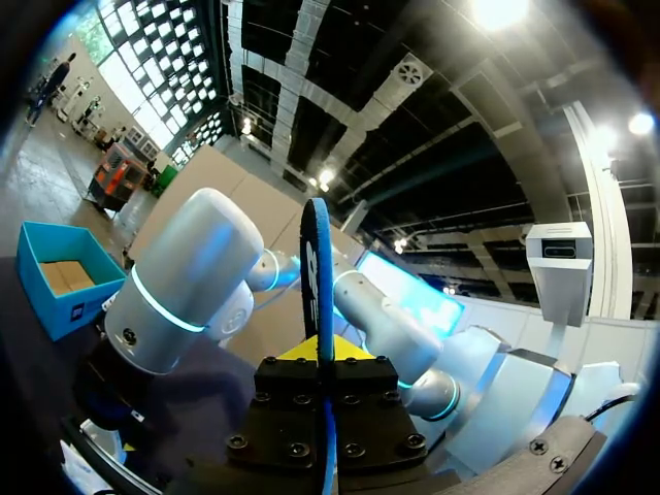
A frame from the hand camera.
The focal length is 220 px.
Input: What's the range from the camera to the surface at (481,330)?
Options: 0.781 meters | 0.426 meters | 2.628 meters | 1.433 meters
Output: 0.426 meters
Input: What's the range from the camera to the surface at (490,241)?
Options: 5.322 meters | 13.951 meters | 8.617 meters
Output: 5.322 meters
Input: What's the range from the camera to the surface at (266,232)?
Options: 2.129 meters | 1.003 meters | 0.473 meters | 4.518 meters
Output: 2.129 meters
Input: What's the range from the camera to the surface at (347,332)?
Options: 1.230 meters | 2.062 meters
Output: 2.062 meters
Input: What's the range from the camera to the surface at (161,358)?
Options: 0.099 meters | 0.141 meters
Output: 0.141 meters
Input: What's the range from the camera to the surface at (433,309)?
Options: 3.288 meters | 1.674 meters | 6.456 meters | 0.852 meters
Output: 1.674 meters
